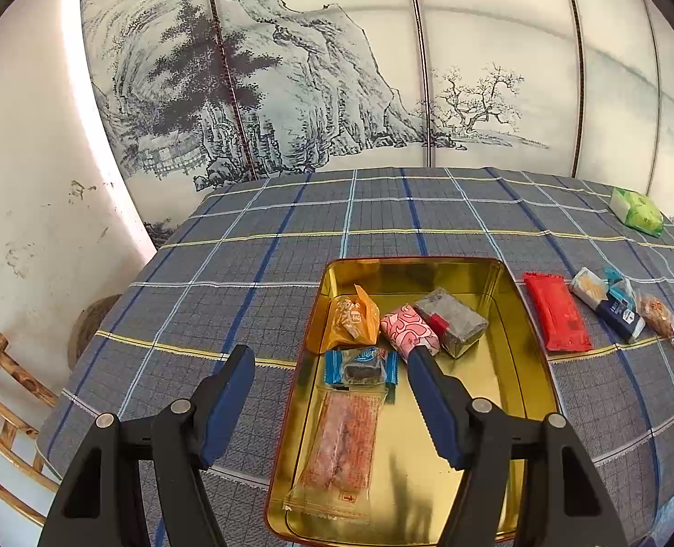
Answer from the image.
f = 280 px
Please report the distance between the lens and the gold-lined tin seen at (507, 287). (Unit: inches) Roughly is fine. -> 9
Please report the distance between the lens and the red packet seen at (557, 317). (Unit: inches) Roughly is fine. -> 9
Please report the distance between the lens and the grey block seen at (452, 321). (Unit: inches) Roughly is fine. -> 9
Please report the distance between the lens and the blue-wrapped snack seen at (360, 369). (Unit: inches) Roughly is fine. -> 8
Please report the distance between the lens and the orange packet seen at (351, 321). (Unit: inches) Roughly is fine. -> 9
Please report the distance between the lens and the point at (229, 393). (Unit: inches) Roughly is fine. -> 3
